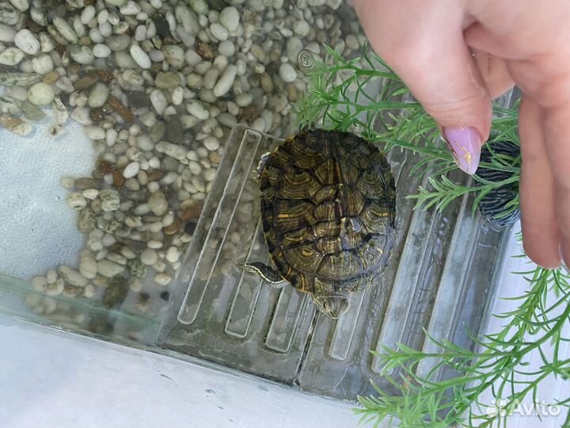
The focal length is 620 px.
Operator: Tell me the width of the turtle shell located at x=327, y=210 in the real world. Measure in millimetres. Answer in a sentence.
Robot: The true width of the turtle shell located at x=327, y=210 is 61 mm.
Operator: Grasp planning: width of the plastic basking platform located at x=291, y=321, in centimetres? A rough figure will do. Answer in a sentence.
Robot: Edge to edge, the plastic basking platform located at x=291, y=321 spans 16 cm.
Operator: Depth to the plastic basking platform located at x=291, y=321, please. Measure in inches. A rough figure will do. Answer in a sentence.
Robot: Relative to the camera, the plastic basking platform located at x=291, y=321 sits at a depth of 12 in.
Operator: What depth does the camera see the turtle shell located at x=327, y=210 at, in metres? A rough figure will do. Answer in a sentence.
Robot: Along the camera's viewing axis, the turtle shell located at x=327, y=210 is 0.28 m out.
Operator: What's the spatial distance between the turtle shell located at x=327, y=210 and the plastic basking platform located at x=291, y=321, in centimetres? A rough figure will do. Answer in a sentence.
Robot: distance from the turtle shell located at x=327, y=210 to the plastic basking platform located at x=291, y=321 is roughly 7 cm
